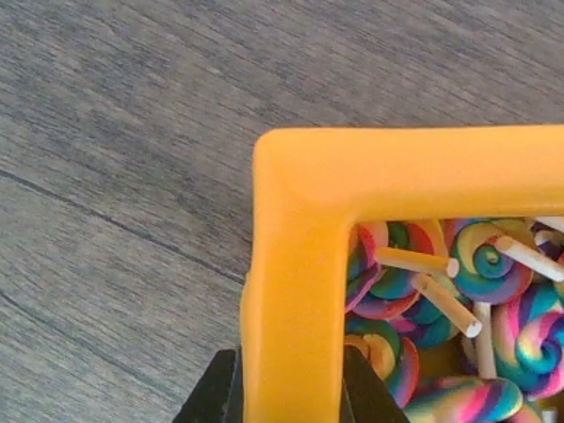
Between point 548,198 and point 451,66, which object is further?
point 451,66

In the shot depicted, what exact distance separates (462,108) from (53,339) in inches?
4.49

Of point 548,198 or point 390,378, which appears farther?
point 390,378

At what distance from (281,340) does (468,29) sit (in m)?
0.105

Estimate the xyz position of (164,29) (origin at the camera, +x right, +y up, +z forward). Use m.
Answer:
(-0.028, 0.044, 0.135)

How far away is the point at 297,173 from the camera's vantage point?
6.4 centimetres

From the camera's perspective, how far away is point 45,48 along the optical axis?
5.26 inches

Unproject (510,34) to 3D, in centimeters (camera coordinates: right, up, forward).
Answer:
(5.8, 4.5, 14.0)

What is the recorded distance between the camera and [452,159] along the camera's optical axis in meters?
0.065

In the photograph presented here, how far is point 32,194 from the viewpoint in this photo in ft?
0.444

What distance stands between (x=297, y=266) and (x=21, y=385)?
0.103 m

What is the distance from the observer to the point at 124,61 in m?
0.135

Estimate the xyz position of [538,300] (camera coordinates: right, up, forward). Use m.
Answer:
(0.056, -0.019, 0.124)

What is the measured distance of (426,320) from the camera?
125 millimetres

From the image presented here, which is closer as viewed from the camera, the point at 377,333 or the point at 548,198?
the point at 548,198

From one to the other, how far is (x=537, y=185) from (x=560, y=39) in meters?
0.095

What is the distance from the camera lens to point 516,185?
65 mm

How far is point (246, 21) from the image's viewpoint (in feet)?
0.446

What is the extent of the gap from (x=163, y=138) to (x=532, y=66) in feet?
0.307

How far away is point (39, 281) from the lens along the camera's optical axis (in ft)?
0.448

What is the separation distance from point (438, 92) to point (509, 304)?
53mm
